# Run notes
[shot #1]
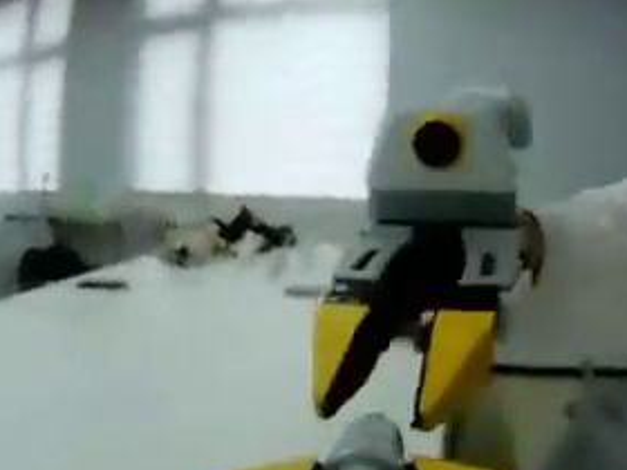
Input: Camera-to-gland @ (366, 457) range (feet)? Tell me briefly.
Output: The camera is 0.4 ft from the gland @ (366, 457).
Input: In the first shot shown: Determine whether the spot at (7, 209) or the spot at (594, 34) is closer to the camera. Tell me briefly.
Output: The spot at (594, 34) is closest.
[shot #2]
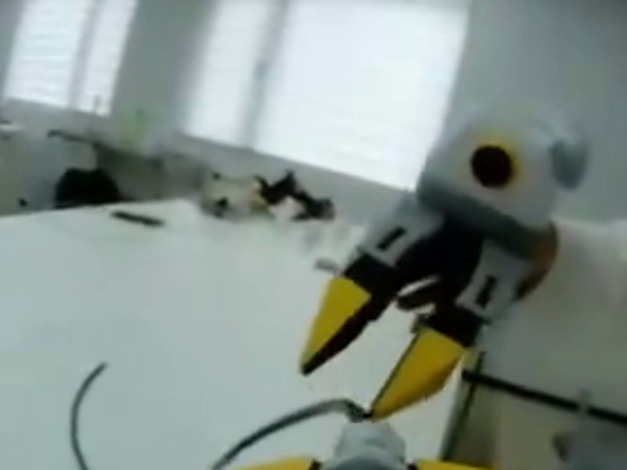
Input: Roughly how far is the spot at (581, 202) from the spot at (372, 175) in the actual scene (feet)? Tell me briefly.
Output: Best guess: 3.7 ft.
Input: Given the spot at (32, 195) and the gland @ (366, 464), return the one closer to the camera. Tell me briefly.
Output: That would be the gland @ (366, 464).
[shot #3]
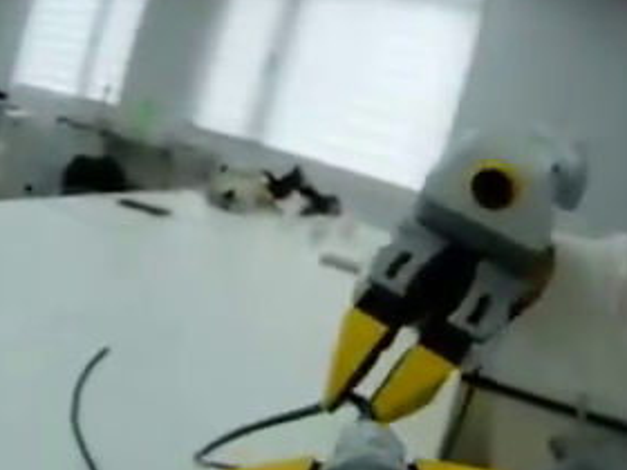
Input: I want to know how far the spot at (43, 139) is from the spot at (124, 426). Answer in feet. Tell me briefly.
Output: Straight line: 8.4 ft.
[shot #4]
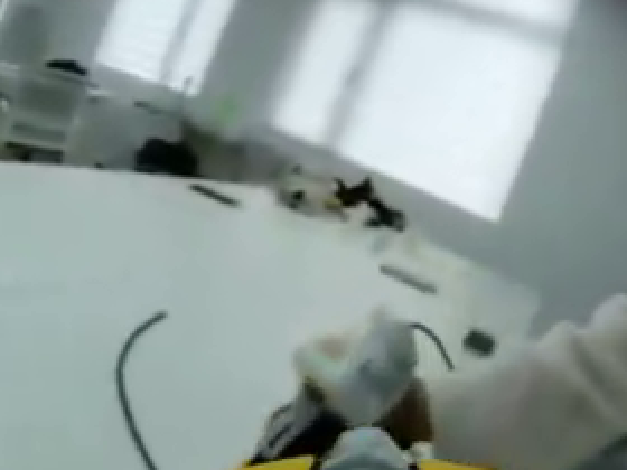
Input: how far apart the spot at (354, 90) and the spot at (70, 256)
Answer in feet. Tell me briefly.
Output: About 7.5 ft.
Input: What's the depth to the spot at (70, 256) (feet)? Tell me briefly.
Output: The camera is 2.3 ft from the spot at (70, 256).
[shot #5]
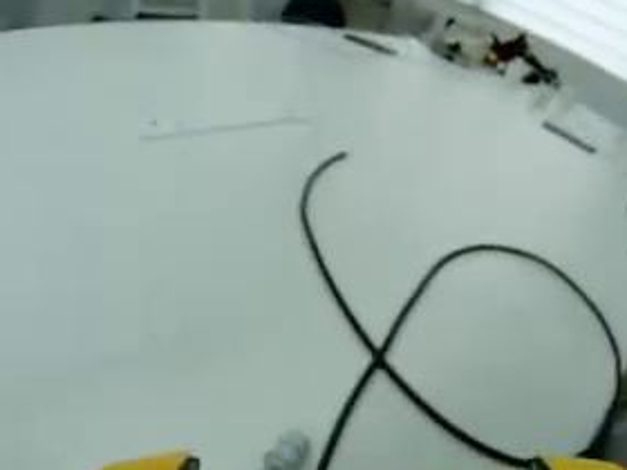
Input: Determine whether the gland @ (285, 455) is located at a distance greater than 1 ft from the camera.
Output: no
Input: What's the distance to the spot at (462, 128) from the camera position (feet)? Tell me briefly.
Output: The spot at (462, 128) sits about 3.0 ft away.
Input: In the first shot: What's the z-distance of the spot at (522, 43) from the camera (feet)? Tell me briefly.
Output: Roughly 7.1 ft.
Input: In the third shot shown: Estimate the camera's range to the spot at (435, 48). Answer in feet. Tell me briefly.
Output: Around 7.7 ft.
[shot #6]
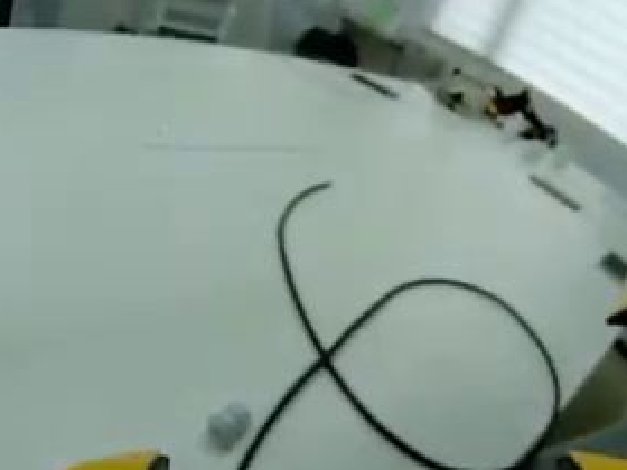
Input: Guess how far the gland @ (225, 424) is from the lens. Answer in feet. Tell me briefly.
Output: About 1.0 ft.
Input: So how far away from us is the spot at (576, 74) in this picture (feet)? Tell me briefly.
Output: Maybe 7.1 ft.
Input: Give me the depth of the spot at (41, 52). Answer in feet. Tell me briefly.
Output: 2.6 ft or so.
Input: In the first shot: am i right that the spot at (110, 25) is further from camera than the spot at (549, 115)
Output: yes
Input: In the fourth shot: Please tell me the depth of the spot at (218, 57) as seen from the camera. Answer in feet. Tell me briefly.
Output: The camera is 10.5 ft from the spot at (218, 57).
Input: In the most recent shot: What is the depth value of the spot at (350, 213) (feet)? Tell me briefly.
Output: Depth: 2.2 ft.
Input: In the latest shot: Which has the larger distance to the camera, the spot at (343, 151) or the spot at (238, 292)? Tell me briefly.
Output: That's the spot at (343, 151).
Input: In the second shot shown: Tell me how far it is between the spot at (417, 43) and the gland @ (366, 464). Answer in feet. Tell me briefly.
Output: Looks like 8.4 ft.
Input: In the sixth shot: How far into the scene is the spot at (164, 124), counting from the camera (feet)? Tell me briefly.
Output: Somewhere near 2.3 ft.
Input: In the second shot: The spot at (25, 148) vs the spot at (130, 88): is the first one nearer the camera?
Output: yes
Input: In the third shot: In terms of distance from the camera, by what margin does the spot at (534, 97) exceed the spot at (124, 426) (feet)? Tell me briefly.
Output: The spot at (534, 97) sits 5.6 ft further back.
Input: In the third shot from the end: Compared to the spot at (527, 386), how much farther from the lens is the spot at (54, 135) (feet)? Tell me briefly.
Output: It's 7.9 ft farther away.
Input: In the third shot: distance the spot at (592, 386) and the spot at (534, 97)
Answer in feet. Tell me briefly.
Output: I'd say 7.4 ft.
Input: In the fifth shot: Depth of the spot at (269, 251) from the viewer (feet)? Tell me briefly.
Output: It's roughly 1.4 ft from the lens.
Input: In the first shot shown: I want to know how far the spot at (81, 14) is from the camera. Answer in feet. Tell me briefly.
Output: Roughly 9.2 ft.
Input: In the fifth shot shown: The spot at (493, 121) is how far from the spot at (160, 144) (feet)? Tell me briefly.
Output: They're about 2.6 ft apart.
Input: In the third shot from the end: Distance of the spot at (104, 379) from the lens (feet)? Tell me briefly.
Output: Approximately 1.5 ft.
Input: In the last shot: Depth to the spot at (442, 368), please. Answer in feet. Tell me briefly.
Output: It's 1.5 ft away.
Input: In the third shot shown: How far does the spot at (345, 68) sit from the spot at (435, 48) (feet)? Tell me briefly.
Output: Estimated: 1.7 ft.
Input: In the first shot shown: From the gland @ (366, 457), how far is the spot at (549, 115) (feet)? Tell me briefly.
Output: I get 8.2 ft.
